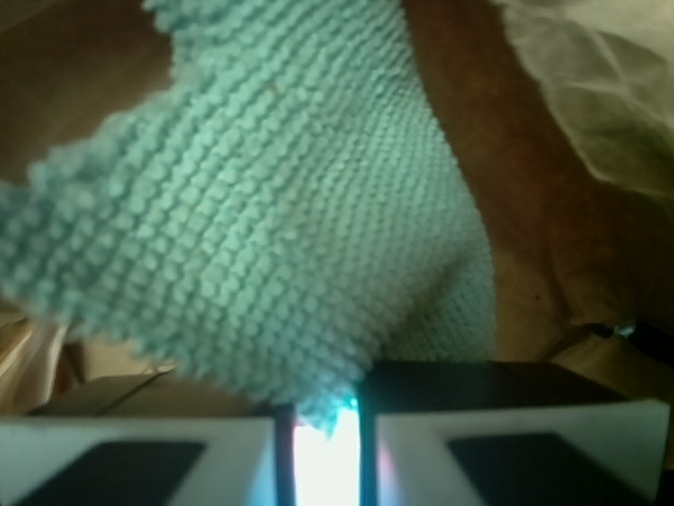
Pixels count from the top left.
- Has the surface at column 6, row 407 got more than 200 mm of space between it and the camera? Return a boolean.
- false
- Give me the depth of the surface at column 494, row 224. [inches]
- about 5.2 in
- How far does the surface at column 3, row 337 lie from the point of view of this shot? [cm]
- about 11.6 cm
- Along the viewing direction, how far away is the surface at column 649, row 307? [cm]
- about 9.8 cm
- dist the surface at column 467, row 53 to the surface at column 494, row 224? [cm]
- about 5.7 cm
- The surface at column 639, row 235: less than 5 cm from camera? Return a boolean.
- false
